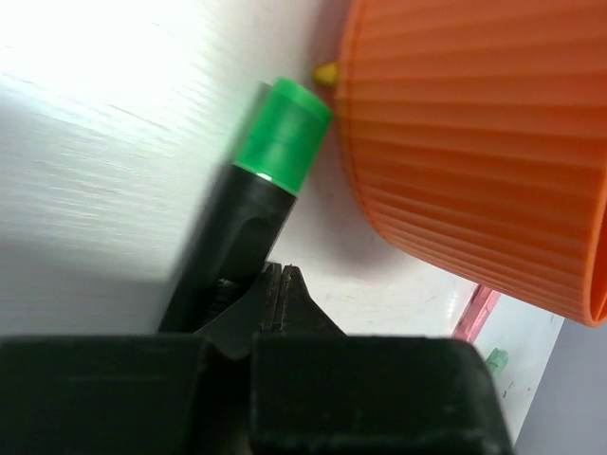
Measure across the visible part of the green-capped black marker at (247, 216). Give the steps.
Real span ≈ 2.5 cm
Endpoints: (214, 200), (279, 232)
Span in pixels = √((279 − 214)² + (232 − 200)²) = 72 px
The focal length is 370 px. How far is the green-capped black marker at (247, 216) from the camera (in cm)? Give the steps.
Distance = focal length × real span / span in pixels = 370 × 2.5 / 72 = 12.8 cm
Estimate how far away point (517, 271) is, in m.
0.103
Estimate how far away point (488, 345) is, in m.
0.360
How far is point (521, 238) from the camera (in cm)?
9.3
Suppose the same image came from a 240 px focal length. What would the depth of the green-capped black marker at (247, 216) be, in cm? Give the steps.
Distance = focal length × real span / span in pixels = 240 × 2.5 / 72 = 8.3 cm
